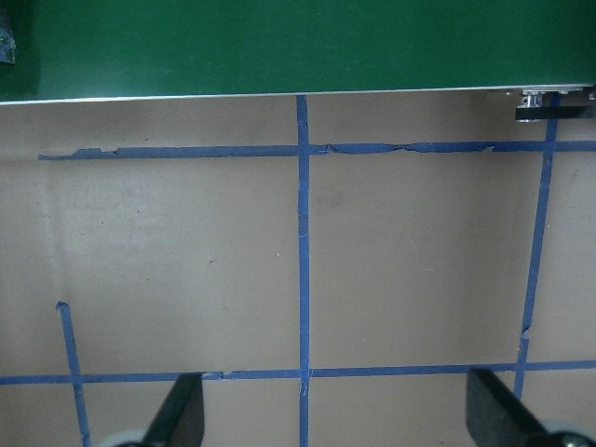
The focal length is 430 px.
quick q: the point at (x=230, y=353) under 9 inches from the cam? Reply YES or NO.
NO
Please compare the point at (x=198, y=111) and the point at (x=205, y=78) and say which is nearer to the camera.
the point at (x=205, y=78)
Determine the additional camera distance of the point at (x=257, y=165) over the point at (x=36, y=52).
3.7 inches
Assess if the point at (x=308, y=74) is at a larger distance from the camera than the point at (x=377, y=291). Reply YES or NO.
NO
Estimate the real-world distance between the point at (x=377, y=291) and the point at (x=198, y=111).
9.8 inches
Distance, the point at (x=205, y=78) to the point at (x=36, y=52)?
4.9 inches
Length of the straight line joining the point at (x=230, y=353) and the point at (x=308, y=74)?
11.7 inches
